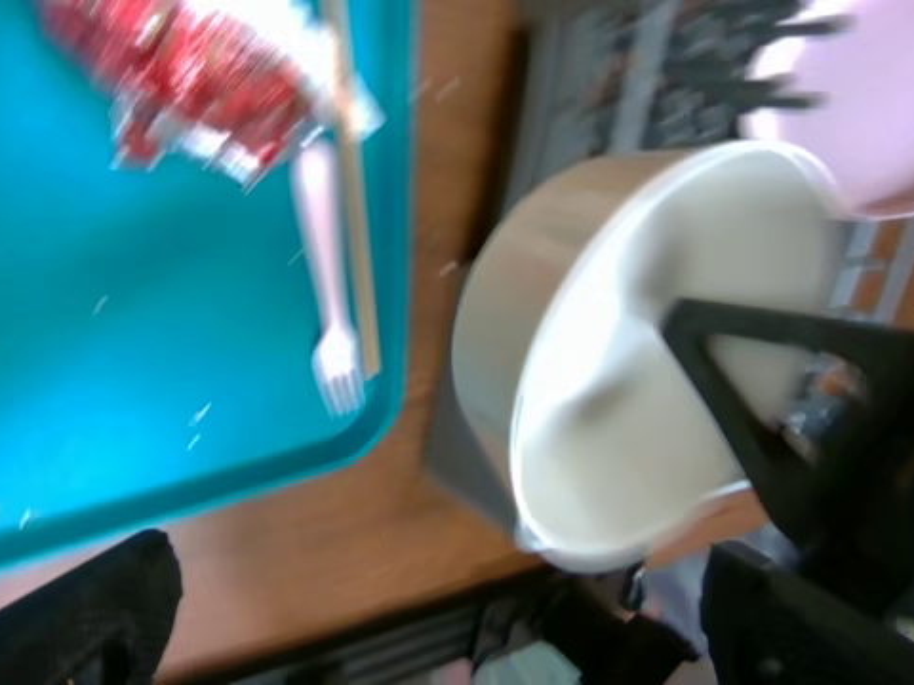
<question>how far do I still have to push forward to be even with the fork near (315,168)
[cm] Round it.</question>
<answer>Close to 26cm.</answer>
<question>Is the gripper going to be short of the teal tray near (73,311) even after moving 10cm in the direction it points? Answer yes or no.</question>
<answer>Yes</answer>
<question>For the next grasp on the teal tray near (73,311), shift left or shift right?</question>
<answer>I'd say left.</answer>
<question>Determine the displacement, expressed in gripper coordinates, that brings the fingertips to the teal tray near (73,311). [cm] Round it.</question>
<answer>The TCP reaches the teal tray near (73,311) after a tool-frame translation of 17cm to the left, 4cm down and 19cm forward.</answer>
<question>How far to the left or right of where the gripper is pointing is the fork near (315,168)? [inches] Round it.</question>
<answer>Roughly 3in to the left for the fork near (315,168).</answer>
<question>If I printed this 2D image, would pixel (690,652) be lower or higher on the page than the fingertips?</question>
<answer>In the 2D image, pixel (690,652) appears lower than the fingertips.</answer>
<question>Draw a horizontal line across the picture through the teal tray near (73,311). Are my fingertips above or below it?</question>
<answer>The fingertips appear below the teal tray near (73,311) in the picture.</answer>
